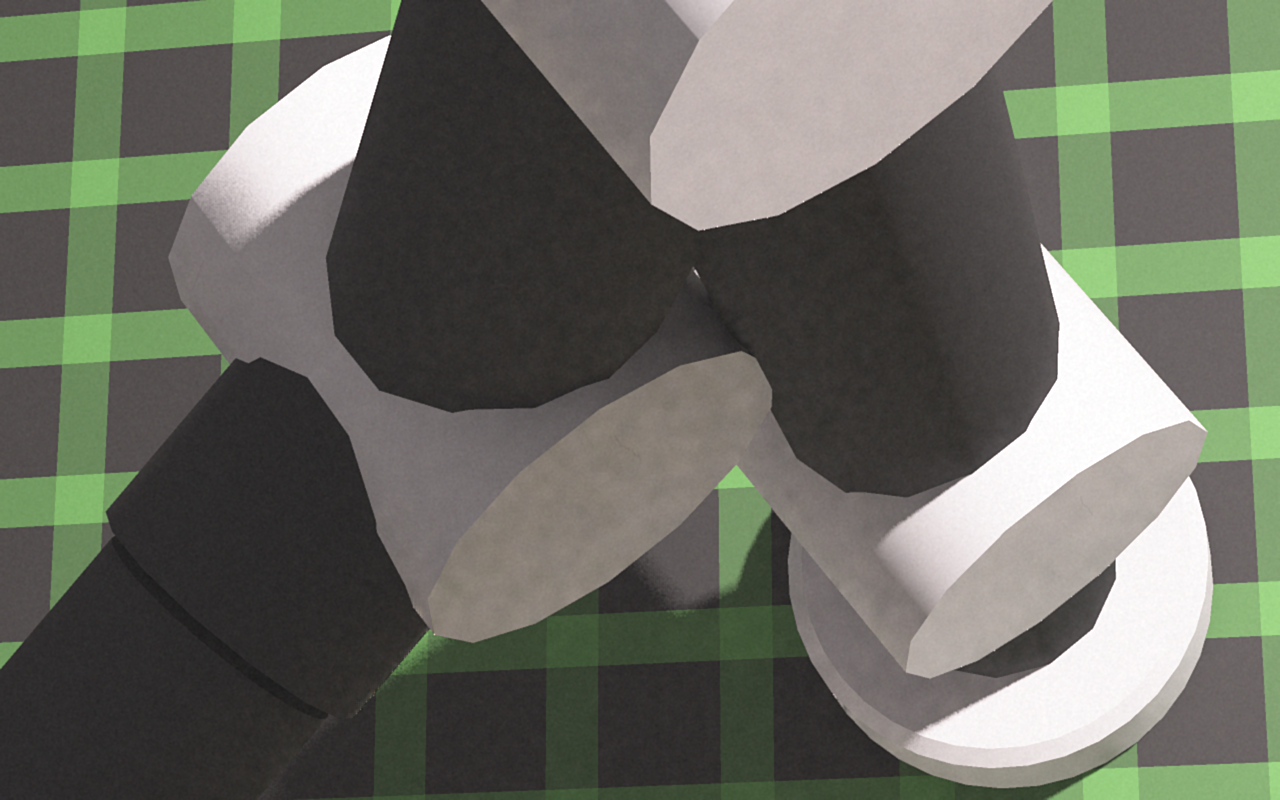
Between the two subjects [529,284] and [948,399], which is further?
[948,399]

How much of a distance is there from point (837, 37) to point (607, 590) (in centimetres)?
47.1

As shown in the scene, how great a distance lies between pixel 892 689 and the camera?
0.844 m

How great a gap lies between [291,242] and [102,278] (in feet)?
1.139

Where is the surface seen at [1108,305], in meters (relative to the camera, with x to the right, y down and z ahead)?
(0.122, -0.025, 0.898)

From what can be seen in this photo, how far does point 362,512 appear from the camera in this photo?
62.1 cm

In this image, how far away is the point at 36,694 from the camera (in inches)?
24.86

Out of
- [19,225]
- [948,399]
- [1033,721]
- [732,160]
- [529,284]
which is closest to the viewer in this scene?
[732,160]

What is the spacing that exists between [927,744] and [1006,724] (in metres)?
0.020

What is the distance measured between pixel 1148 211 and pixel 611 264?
0.389 metres

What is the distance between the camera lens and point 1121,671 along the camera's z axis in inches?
32.83

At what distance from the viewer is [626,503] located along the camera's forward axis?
642 millimetres

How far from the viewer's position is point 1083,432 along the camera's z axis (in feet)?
2.222

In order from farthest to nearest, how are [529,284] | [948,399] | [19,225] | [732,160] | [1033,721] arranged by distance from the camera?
1. [19,225]
2. [1033,721]
3. [948,399]
4. [529,284]
5. [732,160]

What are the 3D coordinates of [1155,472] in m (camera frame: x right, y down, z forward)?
(0.106, 0.015, 0.708)

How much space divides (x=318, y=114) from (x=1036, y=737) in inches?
11.48

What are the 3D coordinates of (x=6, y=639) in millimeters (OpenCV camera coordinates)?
(-171, 65, 933)

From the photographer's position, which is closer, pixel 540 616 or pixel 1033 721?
pixel 540 616

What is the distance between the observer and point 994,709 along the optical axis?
0.837 metres

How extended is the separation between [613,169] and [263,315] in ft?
0.458

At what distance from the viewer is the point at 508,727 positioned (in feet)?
2.944

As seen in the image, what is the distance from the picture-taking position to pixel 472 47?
0.493 meters
